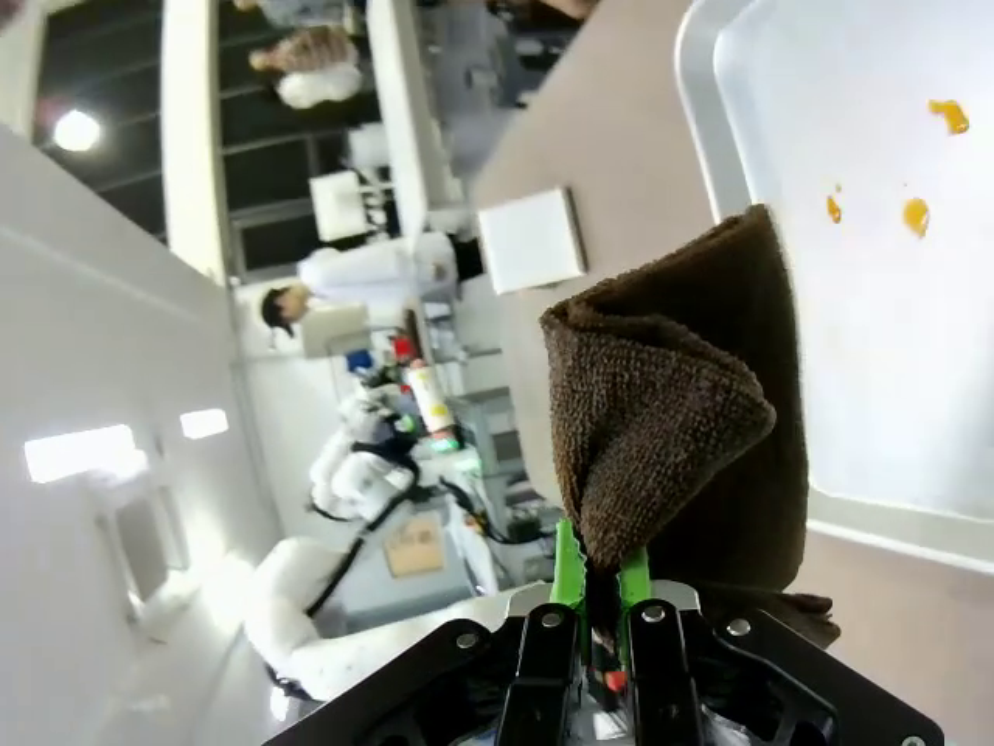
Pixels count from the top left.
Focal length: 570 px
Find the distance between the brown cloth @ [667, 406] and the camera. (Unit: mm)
114mm

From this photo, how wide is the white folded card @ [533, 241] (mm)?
119mm

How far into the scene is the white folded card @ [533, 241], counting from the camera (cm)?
63.5cm

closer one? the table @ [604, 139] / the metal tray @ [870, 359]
The metal tray

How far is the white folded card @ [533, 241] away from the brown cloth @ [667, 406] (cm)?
54.9cm

